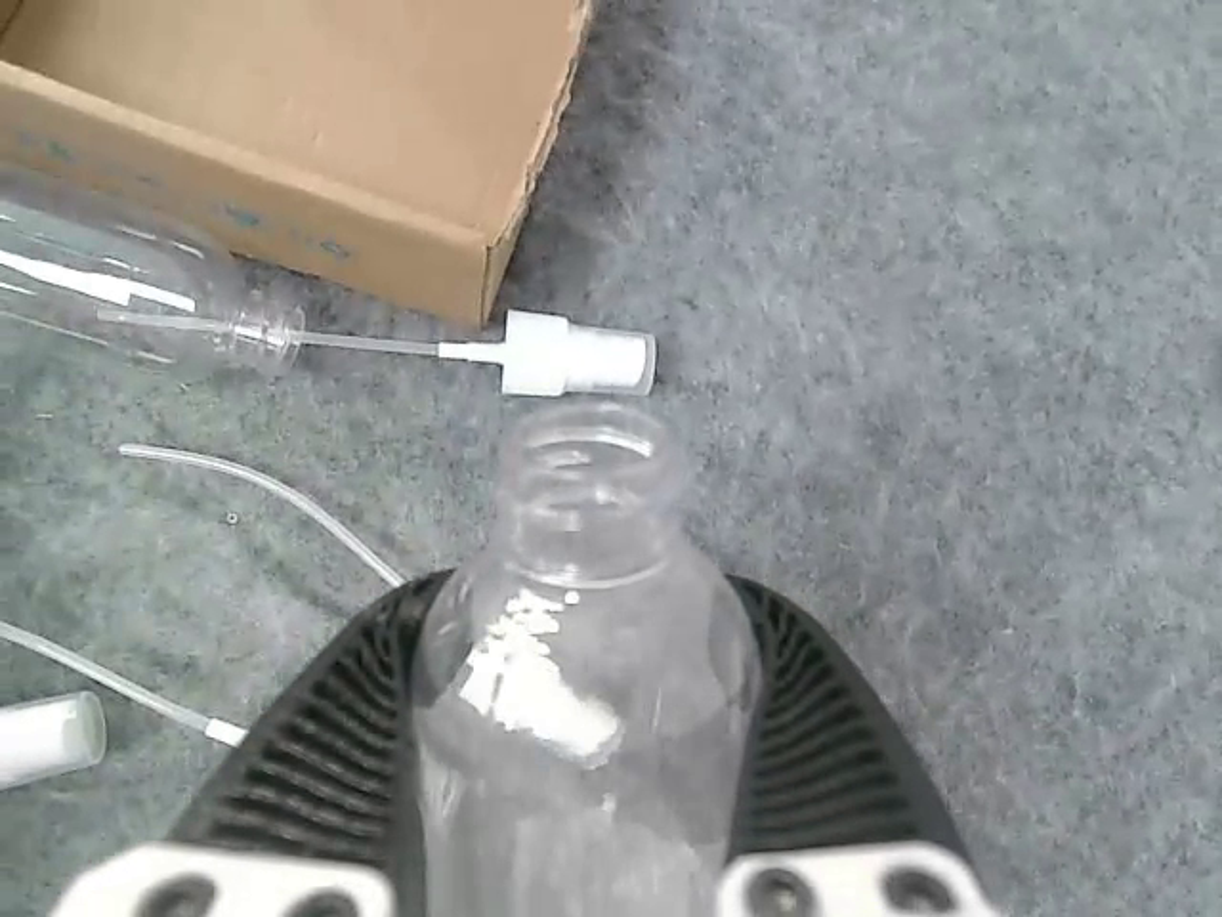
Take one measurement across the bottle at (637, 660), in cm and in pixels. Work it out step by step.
Actual span ≈ 4.4 cm
Edges: (417, 660), (757, 660)
Span in the image = 757 - 417 = 340 px
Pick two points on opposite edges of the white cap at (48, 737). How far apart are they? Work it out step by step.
Actual span ≈ 1.7 cm
Edges: (41, 702), (57, 775)
Span in the image = √((57 - 41)² + (775 - 702)²) = 75 px
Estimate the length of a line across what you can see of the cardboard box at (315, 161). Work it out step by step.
Actual span ≈ 13.6 cm
Edges: (18, 161), (543, 161)
Span in the image = 543 - 18 = 525 px
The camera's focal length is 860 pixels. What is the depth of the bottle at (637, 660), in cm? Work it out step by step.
Depth = focal length · actual span / span in the image = 860 · 4.4 / 340 = 11.1 cm
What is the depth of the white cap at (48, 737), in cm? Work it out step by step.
Depth = focal length · actual span / span in the image = 860 · 1.7 / 75 = 19.5 cm
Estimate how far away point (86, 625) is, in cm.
21.8
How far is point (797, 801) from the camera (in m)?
0.09
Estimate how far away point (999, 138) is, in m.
0.31
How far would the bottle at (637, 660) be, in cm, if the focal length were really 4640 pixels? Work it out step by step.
Depth = focal length · actual span / span in the image = 4640 · 4.4 / 340 = 60.0 cm
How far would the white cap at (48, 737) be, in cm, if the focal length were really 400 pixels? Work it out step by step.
Depth = focal length · actual span / span in the image = 400 · 1.7 / 75 = 9.1 cm
